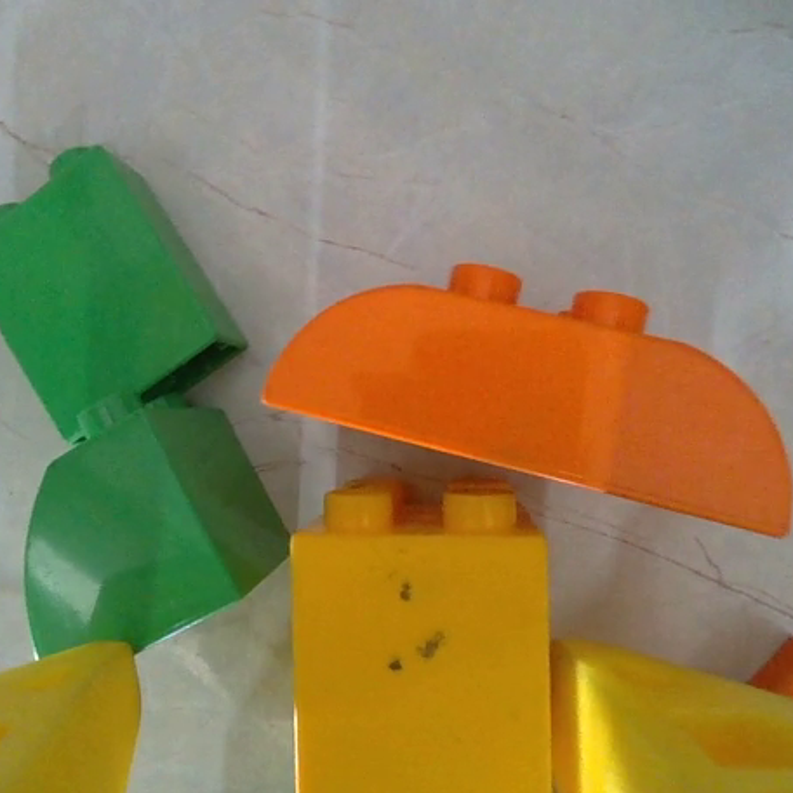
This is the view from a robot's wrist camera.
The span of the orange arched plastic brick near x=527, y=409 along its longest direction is 2.2 in.
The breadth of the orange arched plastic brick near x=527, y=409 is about 0.8 in.
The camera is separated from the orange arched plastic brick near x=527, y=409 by 3.2 in.
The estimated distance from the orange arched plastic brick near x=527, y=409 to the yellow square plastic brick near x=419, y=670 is 1.3 in.
